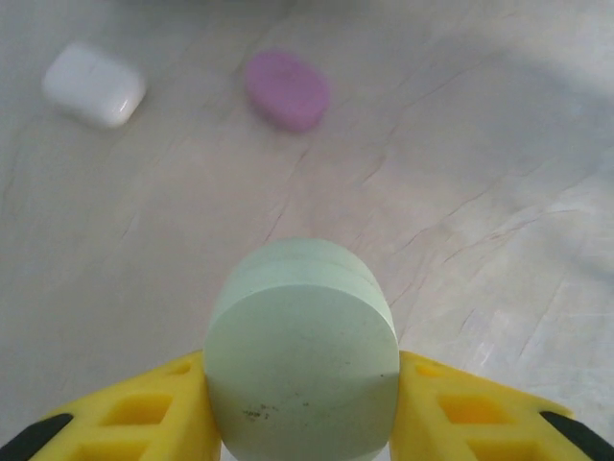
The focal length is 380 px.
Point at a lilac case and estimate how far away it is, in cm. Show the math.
Location: (287, 90)
Endpoints: (247, 64), (323, 115)
Apparent size = sqrt((323 - 247)^2 + (115 - 64)^2) = 92 px
Actual size ≈ 6.0 cm
Distance = focal length * actual size / apparent size = 380 * 6.0 / 92 = 24.8 cm
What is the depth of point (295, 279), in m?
0.07
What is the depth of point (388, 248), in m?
0.24
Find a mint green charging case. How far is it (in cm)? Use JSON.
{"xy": [300, 356], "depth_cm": 7.1}
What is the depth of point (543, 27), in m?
0.31
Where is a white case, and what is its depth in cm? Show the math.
Location: (93, 84)
Endpoints: (52, 64), (136, 108)
Apparent size = sqrt((136 - 52)^2 + (108 - 64)^2) = 95 px
Actual size ≈ 5.9 cm
Distance = focal length * actual size / apparent size = 380 * 5.9 / 95 = 23.6 cm
